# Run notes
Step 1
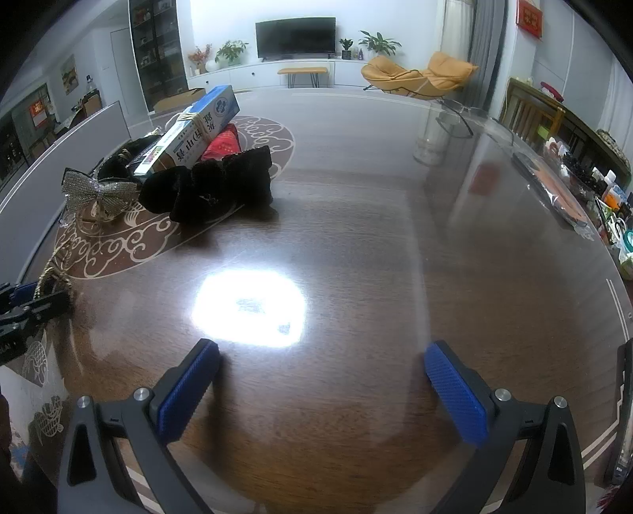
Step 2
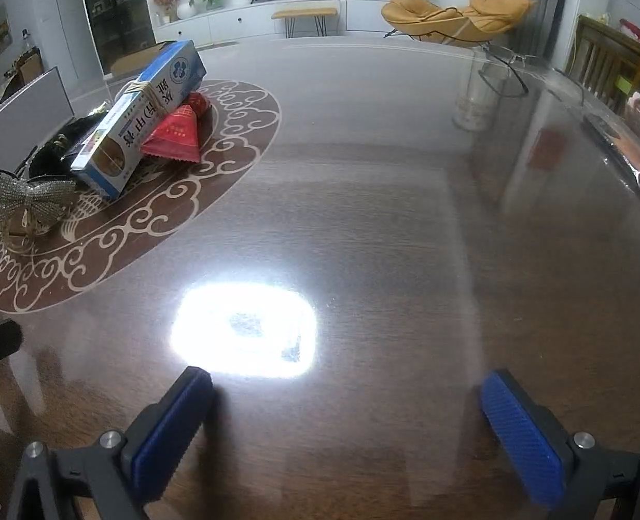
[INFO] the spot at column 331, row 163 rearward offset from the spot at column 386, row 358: 7.7 cm
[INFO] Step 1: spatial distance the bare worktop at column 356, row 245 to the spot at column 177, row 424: 13.5 cm
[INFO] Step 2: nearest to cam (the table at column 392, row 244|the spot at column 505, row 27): The table at column 392, row 244
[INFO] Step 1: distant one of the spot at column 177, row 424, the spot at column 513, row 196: The spot at column 513, row 196
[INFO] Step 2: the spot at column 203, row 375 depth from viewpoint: 10.4 cm
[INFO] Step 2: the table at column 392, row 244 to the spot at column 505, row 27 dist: 206.0 cm
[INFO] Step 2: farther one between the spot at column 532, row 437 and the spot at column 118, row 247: The spot at column 118, row 247
